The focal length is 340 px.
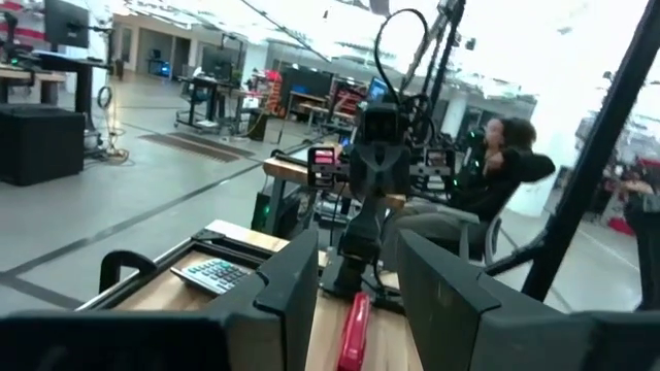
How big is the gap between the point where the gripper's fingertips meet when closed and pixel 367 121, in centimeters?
41.6

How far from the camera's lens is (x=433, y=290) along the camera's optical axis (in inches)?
2.97

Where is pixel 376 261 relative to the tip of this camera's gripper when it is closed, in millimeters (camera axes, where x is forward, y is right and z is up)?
(615, 87, -140)

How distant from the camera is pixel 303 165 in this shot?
6.409ft

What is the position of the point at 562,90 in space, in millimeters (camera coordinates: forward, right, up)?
(4519, 3154, 1340)

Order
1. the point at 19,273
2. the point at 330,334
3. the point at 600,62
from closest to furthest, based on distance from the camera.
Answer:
the point at 330,334 < the point at 19,273 < the point at 600,62

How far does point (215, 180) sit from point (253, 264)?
3.417m

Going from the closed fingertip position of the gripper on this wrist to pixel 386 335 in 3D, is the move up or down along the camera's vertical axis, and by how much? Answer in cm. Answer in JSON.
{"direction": "down", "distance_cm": 26.8}

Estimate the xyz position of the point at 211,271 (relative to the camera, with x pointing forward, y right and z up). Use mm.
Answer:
(676, -244, -170)

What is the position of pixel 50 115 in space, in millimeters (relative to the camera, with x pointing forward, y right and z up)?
(2894, -2473, 633)

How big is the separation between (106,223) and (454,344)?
3.048m

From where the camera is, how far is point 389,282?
774 millimetres

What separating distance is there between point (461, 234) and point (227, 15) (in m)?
4.808

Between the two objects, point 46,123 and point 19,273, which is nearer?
point 19,273

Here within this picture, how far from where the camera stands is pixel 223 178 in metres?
4.098

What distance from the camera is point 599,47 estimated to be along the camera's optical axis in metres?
4.262

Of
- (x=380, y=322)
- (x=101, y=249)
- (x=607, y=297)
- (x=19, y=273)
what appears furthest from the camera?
(x=607, y=297)

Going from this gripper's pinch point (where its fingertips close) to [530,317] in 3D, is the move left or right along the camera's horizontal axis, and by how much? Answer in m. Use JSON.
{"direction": "right", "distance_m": 0.023}

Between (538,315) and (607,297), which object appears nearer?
(538,315)

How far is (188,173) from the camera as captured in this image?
4.007 metres

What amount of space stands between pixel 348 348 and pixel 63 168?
3672mm

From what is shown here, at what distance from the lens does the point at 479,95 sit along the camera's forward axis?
4779mm

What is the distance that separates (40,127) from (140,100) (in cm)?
333.3

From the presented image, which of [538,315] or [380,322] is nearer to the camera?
[538,315]

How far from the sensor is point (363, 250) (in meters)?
0.704

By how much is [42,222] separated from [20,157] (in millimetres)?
798

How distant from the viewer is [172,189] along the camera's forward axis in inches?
136.23
